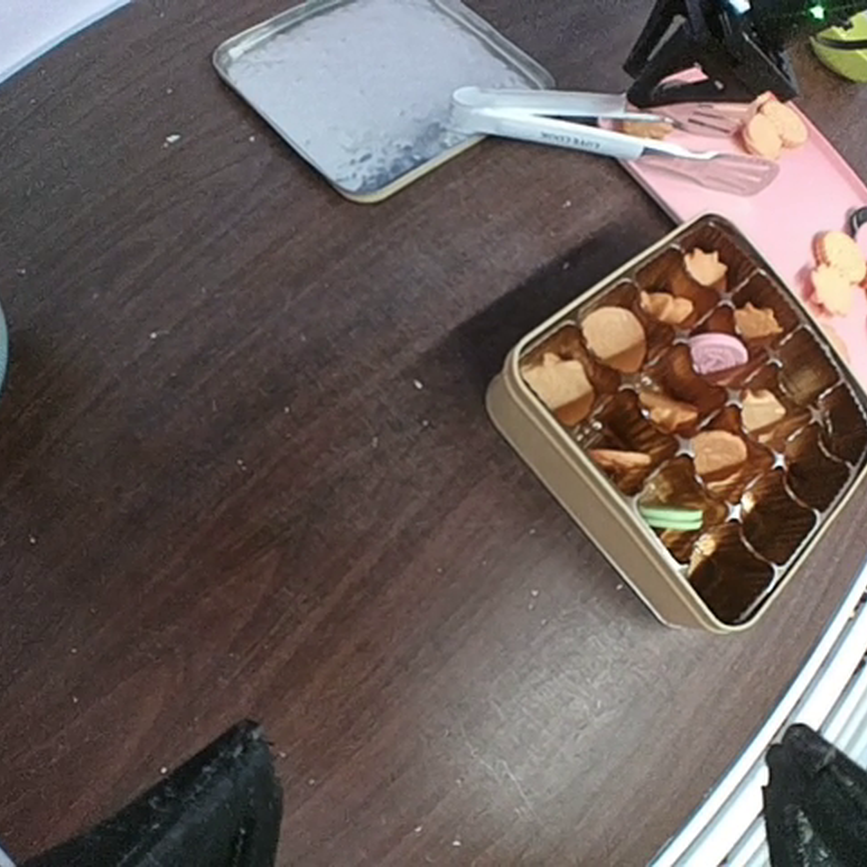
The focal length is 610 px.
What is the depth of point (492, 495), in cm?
32.0
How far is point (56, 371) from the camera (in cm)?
27.2
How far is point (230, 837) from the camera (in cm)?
7.6
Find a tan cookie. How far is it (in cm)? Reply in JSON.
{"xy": [615, 333], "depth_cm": 31.3}
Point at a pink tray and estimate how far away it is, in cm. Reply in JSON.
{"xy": [815, 194], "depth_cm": 44.0}
